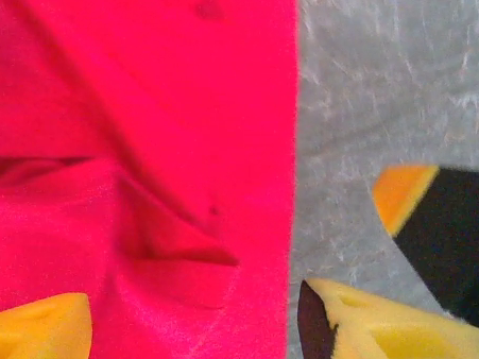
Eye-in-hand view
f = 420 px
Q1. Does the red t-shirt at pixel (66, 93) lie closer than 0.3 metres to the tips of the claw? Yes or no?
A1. yes

